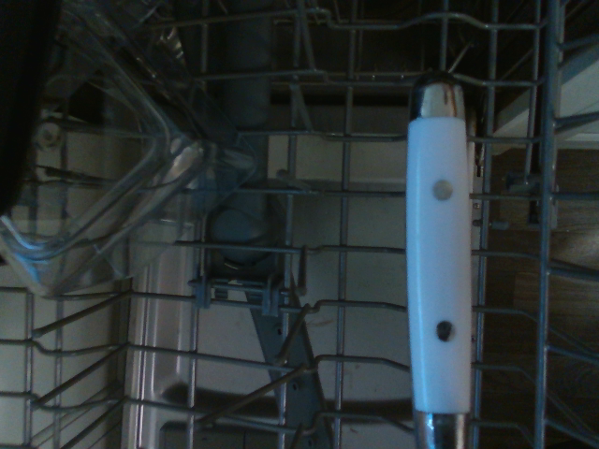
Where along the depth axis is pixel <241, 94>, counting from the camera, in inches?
The camera sees pixel <241, 94> at a depth of 11.9 in.
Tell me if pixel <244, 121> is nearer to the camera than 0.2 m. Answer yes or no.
no
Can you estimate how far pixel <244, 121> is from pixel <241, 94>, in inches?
Measured point to point, pixel <241, 94> and pixel <244, 121> are 0.5 in apart.
